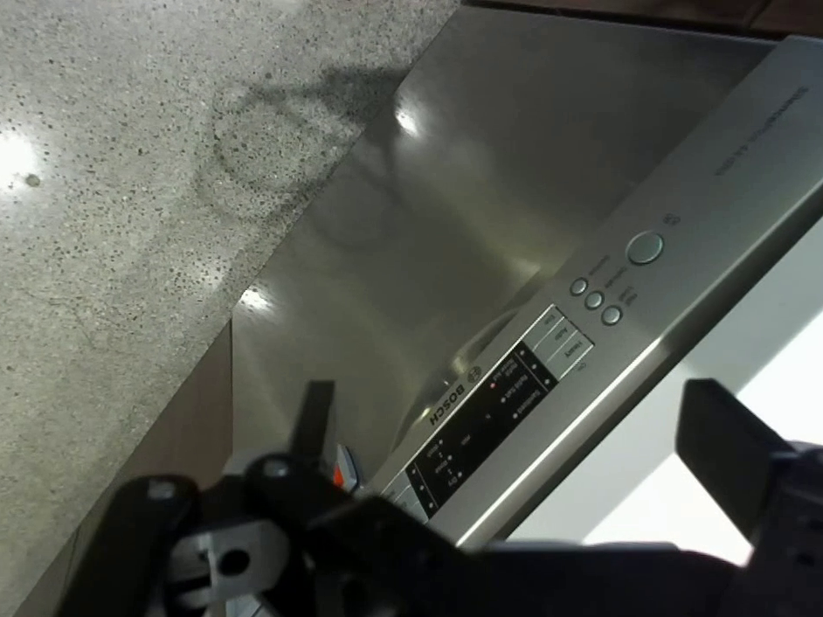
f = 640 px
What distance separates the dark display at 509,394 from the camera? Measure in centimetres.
~39.8 cm.
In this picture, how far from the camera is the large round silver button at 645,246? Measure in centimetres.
~37.1 cm.
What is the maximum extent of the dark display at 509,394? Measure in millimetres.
~119 mm.
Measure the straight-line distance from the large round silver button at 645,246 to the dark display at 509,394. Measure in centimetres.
~11.9 cm.
